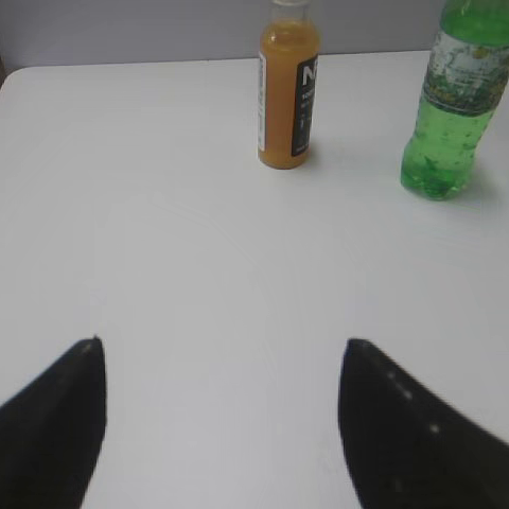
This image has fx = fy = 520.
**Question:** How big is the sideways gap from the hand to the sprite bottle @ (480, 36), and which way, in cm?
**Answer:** right 17.4

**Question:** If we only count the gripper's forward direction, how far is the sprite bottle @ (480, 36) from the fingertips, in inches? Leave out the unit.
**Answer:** 10.7

